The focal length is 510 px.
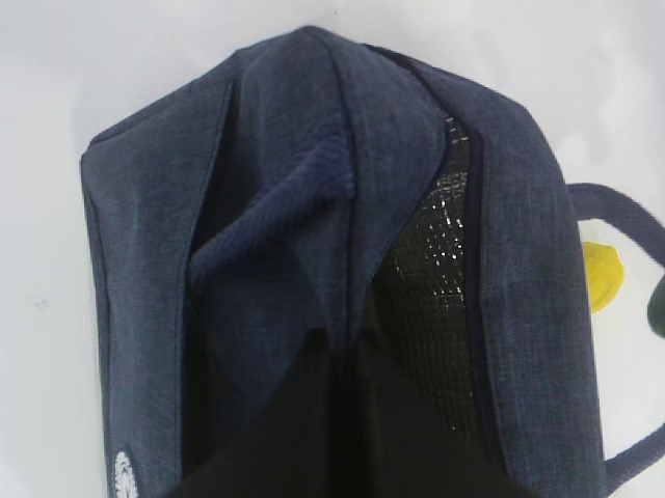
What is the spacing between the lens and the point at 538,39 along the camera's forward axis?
456 mm

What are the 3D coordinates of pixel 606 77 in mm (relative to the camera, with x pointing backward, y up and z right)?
(-477, 143, 253)

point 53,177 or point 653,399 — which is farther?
point 653,399

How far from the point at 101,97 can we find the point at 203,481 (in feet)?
1.03

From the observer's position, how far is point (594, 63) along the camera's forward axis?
1.558 ft

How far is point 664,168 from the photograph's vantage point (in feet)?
1.59

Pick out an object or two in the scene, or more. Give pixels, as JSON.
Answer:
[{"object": "lunch bag", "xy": [270, 156]}]

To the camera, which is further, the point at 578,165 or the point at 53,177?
the point at 578,165

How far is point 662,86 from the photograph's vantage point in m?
0.50

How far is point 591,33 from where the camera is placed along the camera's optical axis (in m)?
0.48

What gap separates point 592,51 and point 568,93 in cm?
5.5

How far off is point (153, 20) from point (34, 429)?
0.859ft

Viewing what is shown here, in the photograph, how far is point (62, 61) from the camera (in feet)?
1.05

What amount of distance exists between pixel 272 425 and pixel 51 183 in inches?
11.28

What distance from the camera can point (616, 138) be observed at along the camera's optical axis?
471 mm

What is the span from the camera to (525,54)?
44.9cm

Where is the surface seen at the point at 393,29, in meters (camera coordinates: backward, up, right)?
(-0.407, 0.161, 0.048)

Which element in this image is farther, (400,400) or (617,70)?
(617,70)
